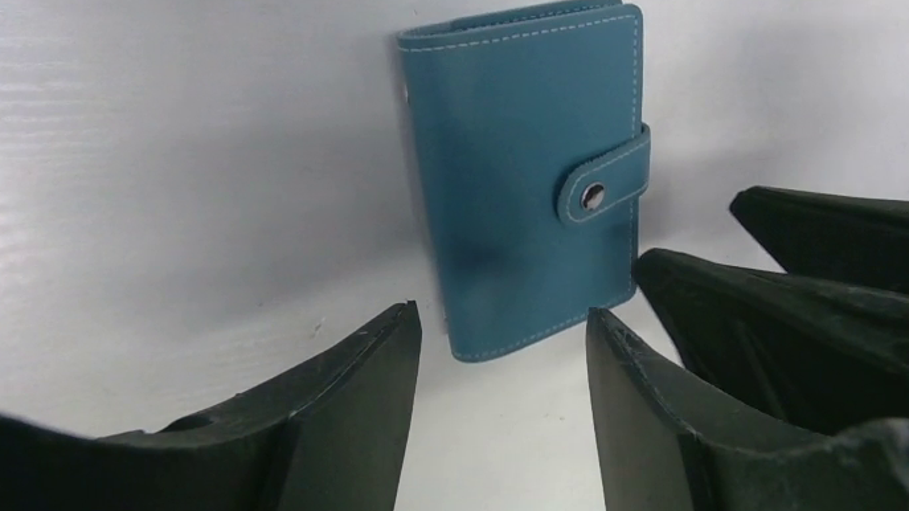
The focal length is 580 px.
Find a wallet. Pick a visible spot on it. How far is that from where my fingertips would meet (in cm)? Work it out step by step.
Where the fingertips would meet: at (504, 315), depth: about 14.9 cm
Wallet: at (524, 76), depth: about 15.6 cm
Ahead = object depth - fingertip depth = 15.6 - 14.9 = 0.7 cm
Right of the fingertips: about 0.5 cm
Down from the fingertips: about -6.4 cm
Straight-line distance = sqrt(ahead^2 + right^2 + down^2) = sqrt(0.7^2 + 0.5^2 + (-6.4)^2) = 6.5 cm
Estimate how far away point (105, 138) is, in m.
0.129
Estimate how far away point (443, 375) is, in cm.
20.9
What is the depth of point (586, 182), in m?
0.177
